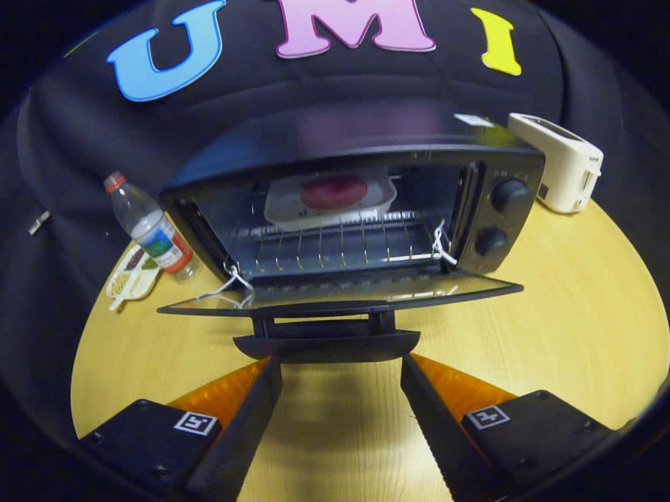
Along the camera's viewing axis, the white tray located at (381, 198) is 320 millimeters out.
A string stretched from the divided dish located at (132, 279) to the point at (199, 403) would measure 352 millimeters.
Taking depth into account, the white tray located at (381, 198) and the point at (135, 317) are 394 millimeters apart.
The nearer to the camera, of the point at (135, 317) and the divided dish located at (132, 279), is the point at (135, 317).
The z-distance from the camera to the point at (331, 205) is 326 millimeters.
